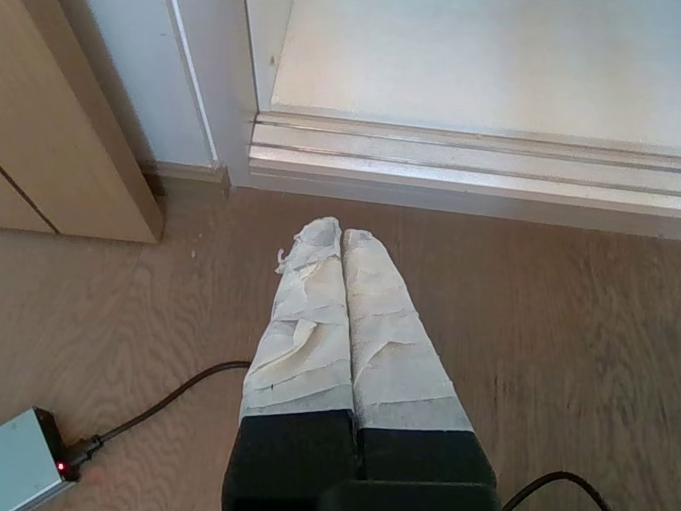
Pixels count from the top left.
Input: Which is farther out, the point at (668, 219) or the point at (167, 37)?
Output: The point at (668, 219)
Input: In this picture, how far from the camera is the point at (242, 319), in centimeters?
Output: 72.2 centimeters
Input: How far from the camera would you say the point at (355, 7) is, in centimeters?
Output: 90.4 centimeters
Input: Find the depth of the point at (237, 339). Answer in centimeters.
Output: 70.8 centimeters
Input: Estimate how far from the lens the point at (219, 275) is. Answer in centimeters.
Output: 74.8 centimeters
